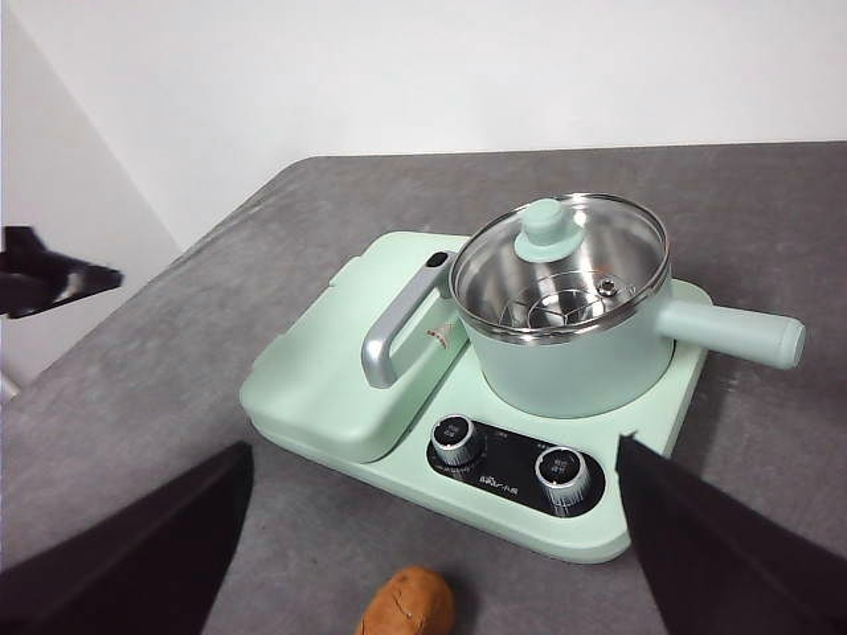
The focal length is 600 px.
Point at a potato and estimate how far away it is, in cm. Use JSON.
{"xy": [406, 605], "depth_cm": 38.3}
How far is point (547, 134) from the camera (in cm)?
85.5
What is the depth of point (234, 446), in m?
0.12
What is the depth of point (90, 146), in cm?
136.9
